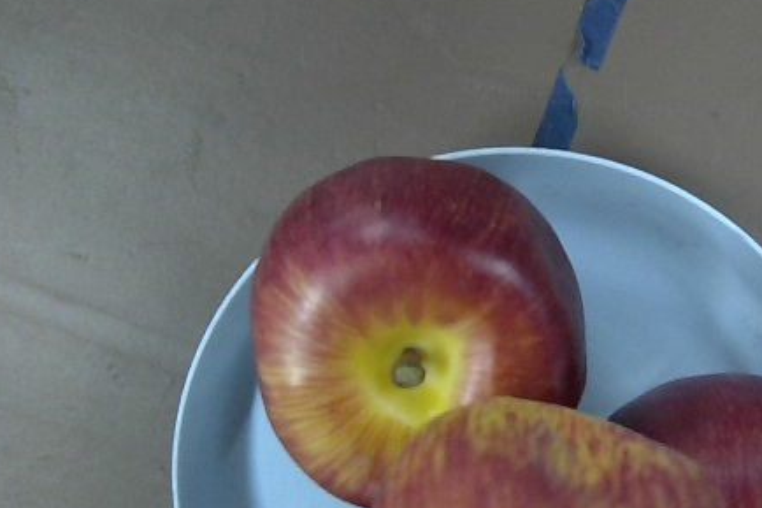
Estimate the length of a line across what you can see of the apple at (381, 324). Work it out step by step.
Real size ≈ 6.8 cm
Opposite edges: (261, 383), (557, 238)
Apparent size = √((557 - 261)² + (383 - 238)²) = 330 px
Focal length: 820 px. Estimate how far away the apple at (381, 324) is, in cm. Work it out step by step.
Distance from the camera = focal length × real size / apparent size = 820 × 6.8 / 330 = 16.9 cm
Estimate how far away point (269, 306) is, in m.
0.164
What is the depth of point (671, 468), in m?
0.130
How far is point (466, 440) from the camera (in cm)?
12.9
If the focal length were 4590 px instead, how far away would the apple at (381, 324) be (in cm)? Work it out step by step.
Distance from the camera = focal length × real size / apparent size = 4590 × 6.8 / 330 = 94.6 cm
